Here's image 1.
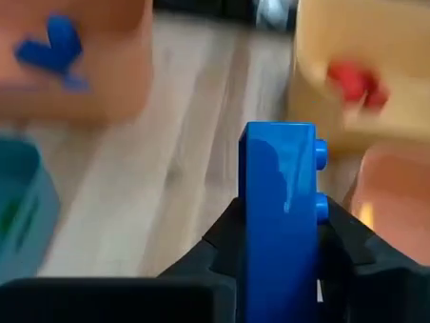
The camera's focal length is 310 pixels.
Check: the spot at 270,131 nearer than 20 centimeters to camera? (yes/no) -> Yes
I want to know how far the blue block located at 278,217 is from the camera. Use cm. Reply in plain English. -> That's 8 centimeters.
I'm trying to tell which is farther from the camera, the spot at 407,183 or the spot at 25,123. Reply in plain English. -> The spot at 25,123 is further away.
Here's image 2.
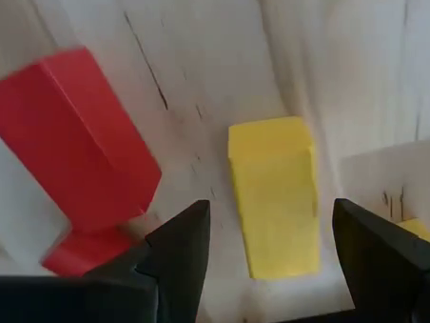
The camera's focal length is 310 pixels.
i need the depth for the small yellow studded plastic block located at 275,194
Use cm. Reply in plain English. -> Maybe 11 centimeters.
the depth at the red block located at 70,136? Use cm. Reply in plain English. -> I'd say 10 centimeters.
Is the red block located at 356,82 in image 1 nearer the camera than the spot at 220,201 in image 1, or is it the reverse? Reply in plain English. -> The spot at 220,201 in image 1 is closer.
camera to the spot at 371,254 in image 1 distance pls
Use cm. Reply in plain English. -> The camera is 6 centimeters from the spot at 371,254 in image 1.
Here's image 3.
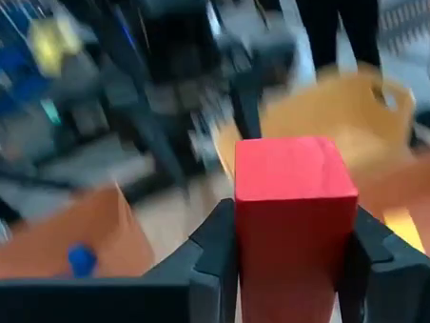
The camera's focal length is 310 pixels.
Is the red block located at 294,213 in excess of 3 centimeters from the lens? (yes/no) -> Yes
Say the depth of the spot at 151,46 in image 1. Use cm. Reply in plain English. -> It's roughly 38 centimeters from the lens.
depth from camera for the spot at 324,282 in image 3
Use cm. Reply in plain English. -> 8 centimeters, roughly.
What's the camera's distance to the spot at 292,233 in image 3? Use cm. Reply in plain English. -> I'd say 8 centimeters.
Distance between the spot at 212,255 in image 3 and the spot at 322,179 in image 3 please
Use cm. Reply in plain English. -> About 3 centimeters, straight-line.
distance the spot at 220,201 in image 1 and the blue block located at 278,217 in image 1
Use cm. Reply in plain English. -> Just about 26 centimeters.
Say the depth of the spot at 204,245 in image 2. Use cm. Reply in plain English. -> Its depth is about 10 centimeters.
